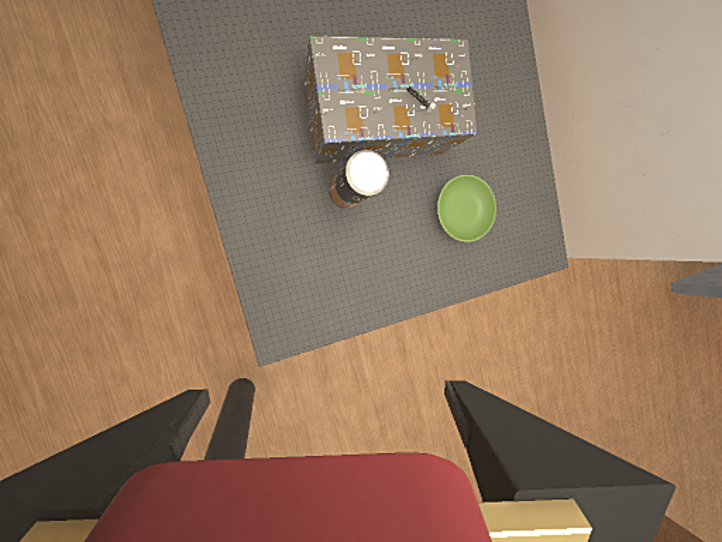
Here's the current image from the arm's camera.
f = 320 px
(1) I'd like the distance from the camera to the can at (358, 179).
Solution: 376 mm
(2) How long would a straight line from the can at (358, 179) to the spot at (251, 187) be?
Solution: 186 mm
(3) Which object lies further away from the lens, the box at (381, 98) or the bowl at (467, 208)?
Solution: the bowl
